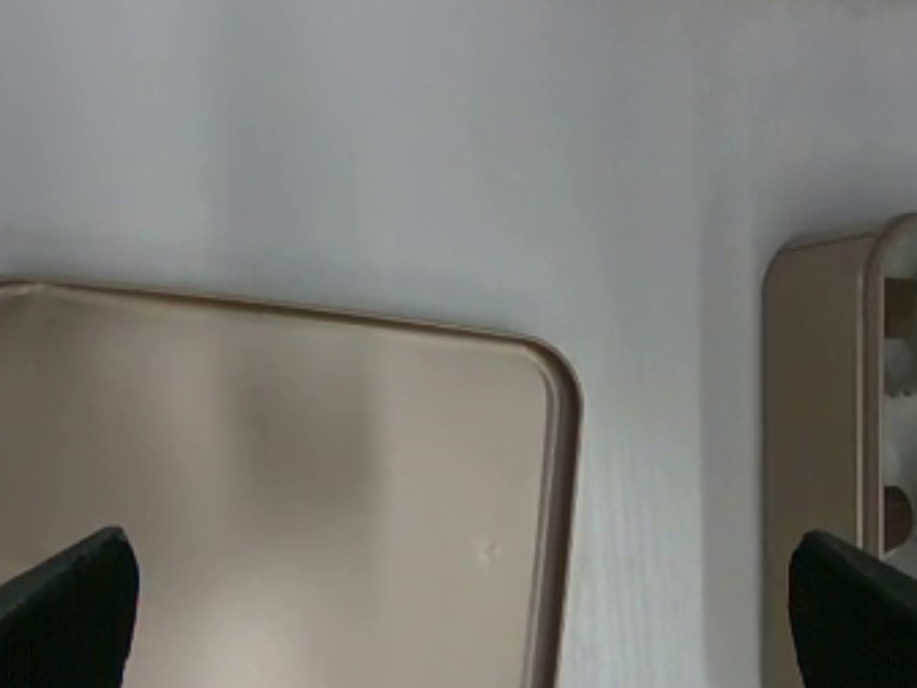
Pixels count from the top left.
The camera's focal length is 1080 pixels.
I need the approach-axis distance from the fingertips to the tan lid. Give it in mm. 81 millimeters
